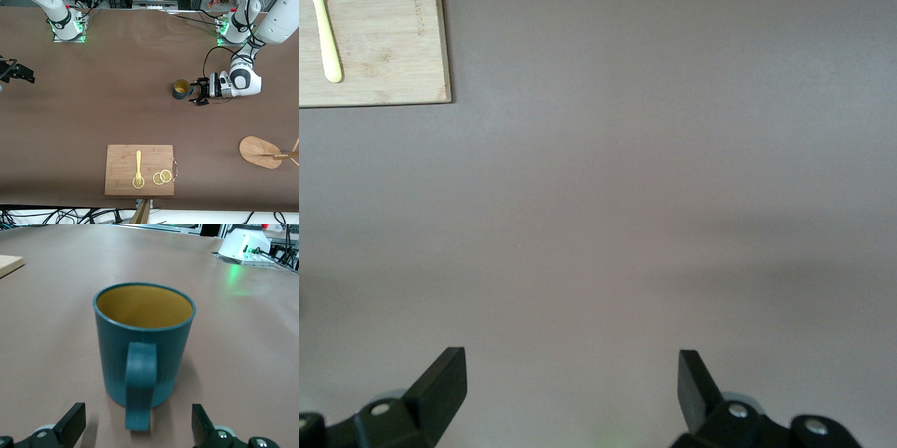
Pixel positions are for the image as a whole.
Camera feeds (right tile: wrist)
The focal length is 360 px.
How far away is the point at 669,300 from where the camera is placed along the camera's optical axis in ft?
1.899

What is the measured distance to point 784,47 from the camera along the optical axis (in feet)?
1.594

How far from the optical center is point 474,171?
552 millimetres

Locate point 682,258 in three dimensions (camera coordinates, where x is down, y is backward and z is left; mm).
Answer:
(52, -562, -128)

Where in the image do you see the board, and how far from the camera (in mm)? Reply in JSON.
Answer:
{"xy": [374, 56], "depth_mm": 505}

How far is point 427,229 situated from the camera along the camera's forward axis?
57.7cm

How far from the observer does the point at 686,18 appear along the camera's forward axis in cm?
48.5

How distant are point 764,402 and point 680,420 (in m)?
0.146

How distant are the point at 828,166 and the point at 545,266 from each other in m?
0.448

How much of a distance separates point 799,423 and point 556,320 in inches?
20.79

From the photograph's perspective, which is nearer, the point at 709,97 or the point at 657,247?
the point at 709,97

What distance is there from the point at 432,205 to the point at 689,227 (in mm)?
403

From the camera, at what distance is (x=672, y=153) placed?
0.527 m

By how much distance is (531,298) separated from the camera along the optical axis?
1.946 feet

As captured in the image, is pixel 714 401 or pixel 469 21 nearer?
pixel 714 401

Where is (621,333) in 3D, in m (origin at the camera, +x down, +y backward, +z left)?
(0.179, -0.597, -0.035)

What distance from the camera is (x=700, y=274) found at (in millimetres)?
566

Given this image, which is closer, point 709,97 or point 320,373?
point 709,97
